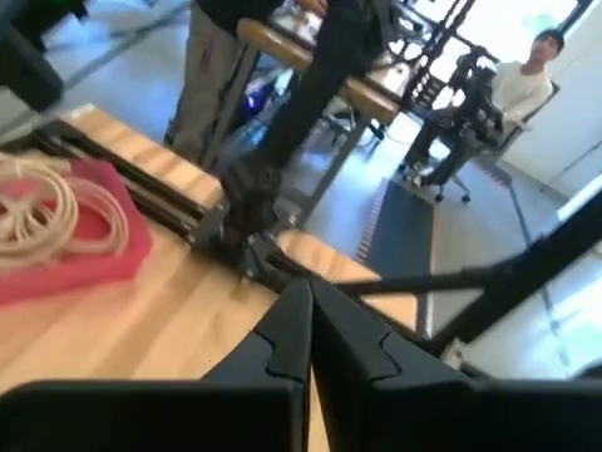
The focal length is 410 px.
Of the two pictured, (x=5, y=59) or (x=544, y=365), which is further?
(x=544, y=365)

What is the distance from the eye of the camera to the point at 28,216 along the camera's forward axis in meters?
0.490

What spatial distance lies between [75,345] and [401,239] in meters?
2.436

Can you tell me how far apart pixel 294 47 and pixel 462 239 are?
195.0cm

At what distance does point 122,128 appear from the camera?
77.6 cm

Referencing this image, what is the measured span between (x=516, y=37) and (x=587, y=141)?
1.266 metres

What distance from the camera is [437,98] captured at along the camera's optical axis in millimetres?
2232

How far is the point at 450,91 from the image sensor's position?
225.8 cm

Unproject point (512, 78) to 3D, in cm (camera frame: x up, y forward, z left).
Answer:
(103.4, 294.8, -147.7)

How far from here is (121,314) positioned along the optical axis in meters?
0.503

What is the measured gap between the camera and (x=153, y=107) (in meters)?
2.598

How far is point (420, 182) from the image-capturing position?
11.171ft

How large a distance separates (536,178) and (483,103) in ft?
11.078

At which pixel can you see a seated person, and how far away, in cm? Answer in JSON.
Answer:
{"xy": [522, 82], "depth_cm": 290.9}

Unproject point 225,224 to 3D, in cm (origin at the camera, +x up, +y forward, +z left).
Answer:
(0.3, 63.2, 12.0)

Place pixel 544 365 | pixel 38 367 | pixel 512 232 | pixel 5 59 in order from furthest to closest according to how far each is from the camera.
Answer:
pixel 512 232 > pixel 544 365 > pixel 38 367 > pixel 5 59

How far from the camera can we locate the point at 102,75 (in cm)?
258.6

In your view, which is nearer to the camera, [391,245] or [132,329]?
[132,329]
